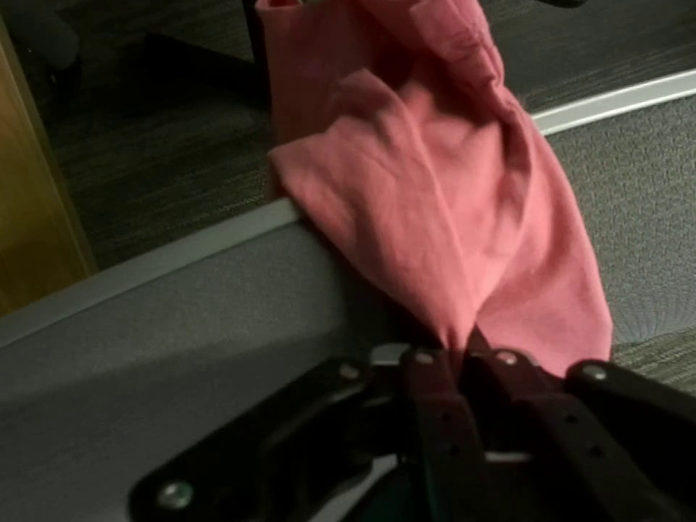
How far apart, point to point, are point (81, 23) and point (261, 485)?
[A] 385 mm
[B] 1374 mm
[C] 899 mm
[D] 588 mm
B
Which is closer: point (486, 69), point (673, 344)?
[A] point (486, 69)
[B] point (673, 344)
A
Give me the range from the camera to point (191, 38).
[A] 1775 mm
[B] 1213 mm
B
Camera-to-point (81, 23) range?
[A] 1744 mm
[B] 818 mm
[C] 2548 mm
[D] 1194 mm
D
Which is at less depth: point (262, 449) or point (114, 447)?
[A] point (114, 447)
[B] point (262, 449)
B
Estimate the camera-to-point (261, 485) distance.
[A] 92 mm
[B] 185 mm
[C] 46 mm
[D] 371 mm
A
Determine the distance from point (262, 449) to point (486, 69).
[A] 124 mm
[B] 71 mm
A
